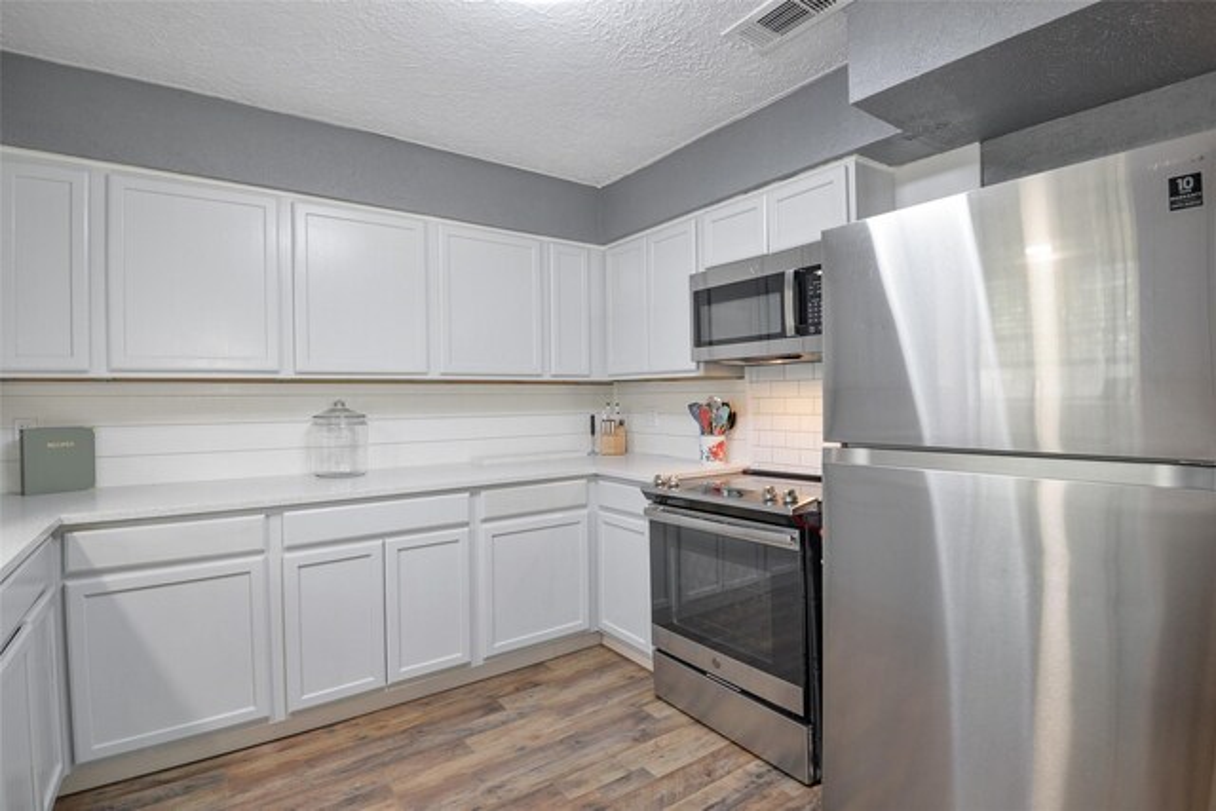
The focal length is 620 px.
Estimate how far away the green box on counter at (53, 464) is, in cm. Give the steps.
Opposite edges: (20, 460), (96, 460)
Physical span ≈ 28.3 cm
Apparent span = 96 − 20 = 76 px
Distance from the camera = focal length × physical span ÷ apparent span = 620 × 28.3 ÷ 76 = 230.9 cm
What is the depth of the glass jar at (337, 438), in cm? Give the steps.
Opposite edges: (337, 399), (337, 478)
Physical span ≈ 37.2 cm
Apparent span = 478 − 399 = 79 px
Distance from the camera = focal length × physical span ÷ apparent span = 620 × 37.2 ÷ 79 = 291.9 cm
